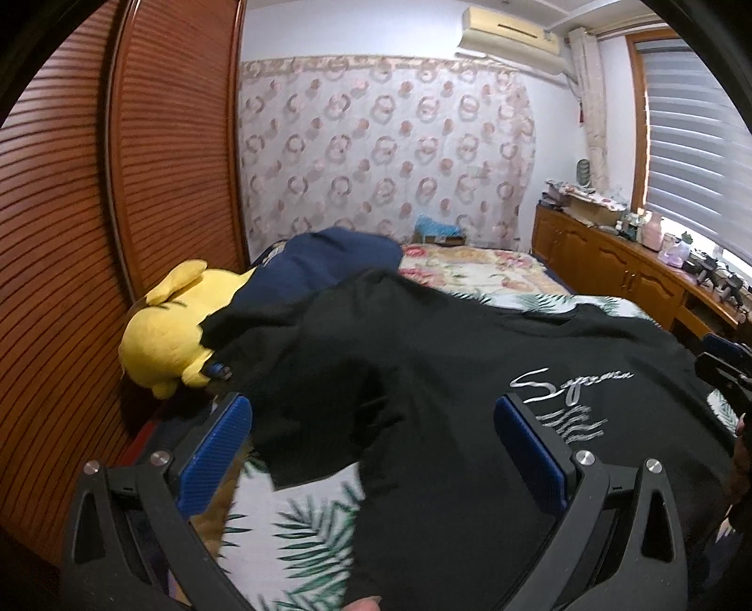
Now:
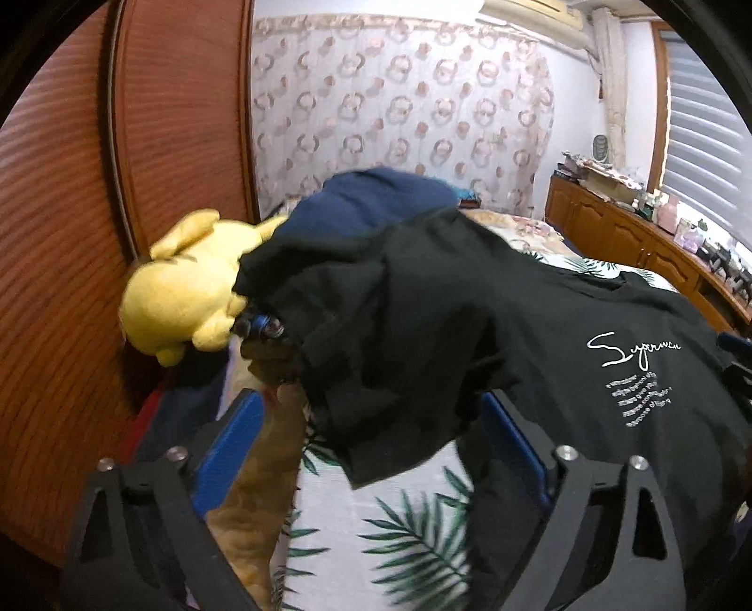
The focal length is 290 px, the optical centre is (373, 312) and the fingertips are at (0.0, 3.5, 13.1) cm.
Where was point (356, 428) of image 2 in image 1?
[275, 447]
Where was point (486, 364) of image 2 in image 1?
[373, 404]
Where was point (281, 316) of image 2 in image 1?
[229, 364]
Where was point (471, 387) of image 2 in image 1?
[363, 422]
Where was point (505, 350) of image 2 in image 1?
[394, 393]
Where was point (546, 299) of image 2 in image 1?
[471, 342]
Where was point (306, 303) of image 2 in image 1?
[244, 356]
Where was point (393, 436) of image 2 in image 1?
[302, 455]
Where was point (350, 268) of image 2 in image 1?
[276, 330]
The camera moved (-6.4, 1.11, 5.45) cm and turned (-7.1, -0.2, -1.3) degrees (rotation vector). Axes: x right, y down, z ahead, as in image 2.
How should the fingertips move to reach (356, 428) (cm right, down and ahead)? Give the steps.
Match in image 1: (275, 447)
Lens distortion: too large to triangulate
Depth ≈ 14.6 cm
Right of the camera ≈ -0.9 cm
Down from the camera ≈ 6.2 cm
From the fingertips = (right, down, depth) - fingertips = (-0.9, 6.2, 14.6) - (0.0, 3.5, 13.1) = (-0.9, 2.7, 1.5) cm
Between the fingers? no
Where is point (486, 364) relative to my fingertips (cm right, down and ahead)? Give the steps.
Match in image 1: (373, 404)
Lens distortion: small
With the camera's turn undone = (373, 404) rotated by (7.1, 0.2, 1.3) degrees = (372, 366)
Disparity in x = 372 - 486 = -114 px
Pixels from centre = 372 - 373 = -1 px
Depth = (focal length · move right - pixels from centre · move ahead) / disparity = (290 · (-6.4) - (-1) · 5.45) / (-114) = (-1856 - (-5.45)) / (-114) = -1850.55 / (-114) = 16.2 cm
Right of the camera ≈ 6.8 cm
Down from the camera ≈ 3.0 cm
From the fingertips = (right, down, depth) - fingertips = (6.8, 3.0, 16.2) - (0.0, 3.5, 13.1) = (6.8, -0.5, 3.1) cm
Between the fingers? no
